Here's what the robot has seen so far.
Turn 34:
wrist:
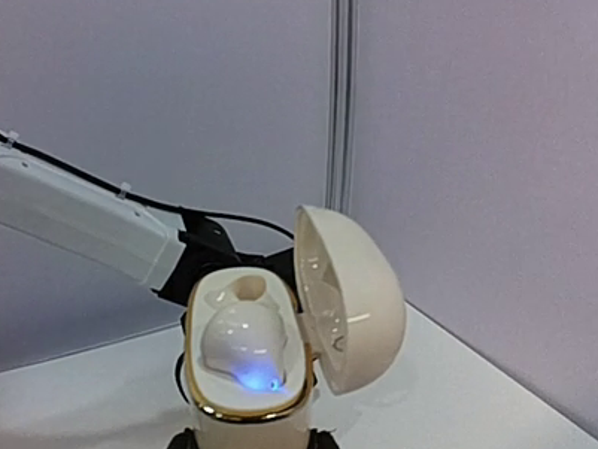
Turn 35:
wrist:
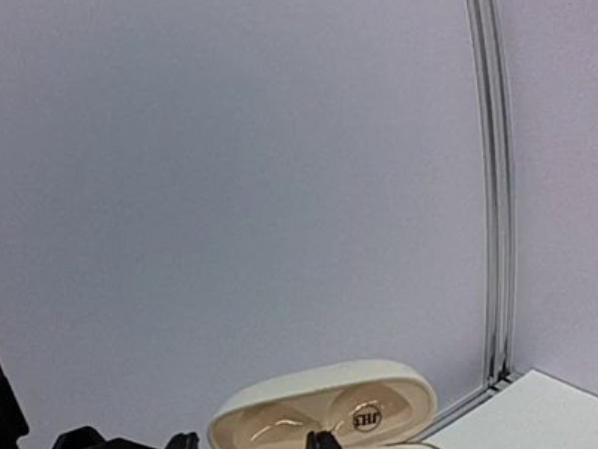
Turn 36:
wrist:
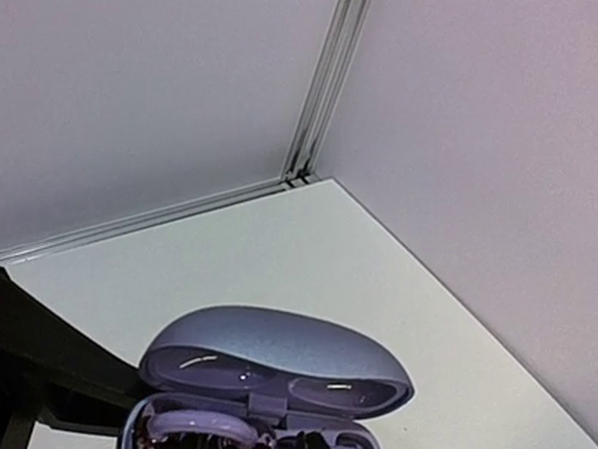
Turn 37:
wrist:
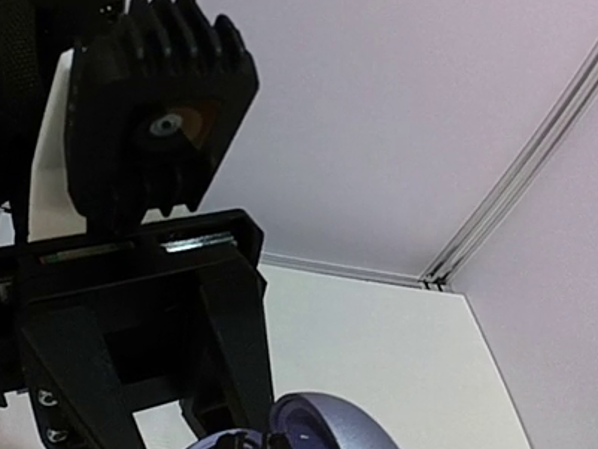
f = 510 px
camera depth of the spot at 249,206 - 26.9 inches
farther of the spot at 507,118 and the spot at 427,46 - the spot at 507,118
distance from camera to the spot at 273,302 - 24.5 inches
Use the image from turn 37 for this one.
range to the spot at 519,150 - 28.5 inches
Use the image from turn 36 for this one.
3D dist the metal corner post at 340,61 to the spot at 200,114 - 8.5 inches
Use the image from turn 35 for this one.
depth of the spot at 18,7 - 14.0 inches
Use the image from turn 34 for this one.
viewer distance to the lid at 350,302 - 3.3 inches
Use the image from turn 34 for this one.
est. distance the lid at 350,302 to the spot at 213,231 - 13.9 inches
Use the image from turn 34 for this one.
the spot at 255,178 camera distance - 31.9 inches
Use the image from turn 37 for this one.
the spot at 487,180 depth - 29.6 inches
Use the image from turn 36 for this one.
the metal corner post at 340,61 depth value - 27.3 inches
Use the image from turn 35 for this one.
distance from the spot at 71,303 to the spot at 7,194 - 4.5 inches
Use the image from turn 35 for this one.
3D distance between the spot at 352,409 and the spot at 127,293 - 14.9 inches
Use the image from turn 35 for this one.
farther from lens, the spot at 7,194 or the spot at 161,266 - the spot at 161,266
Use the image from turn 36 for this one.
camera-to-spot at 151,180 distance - 25.3 inches
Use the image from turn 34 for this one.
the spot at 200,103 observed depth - 27.9 inches
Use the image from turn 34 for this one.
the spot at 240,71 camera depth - 28.5 inches
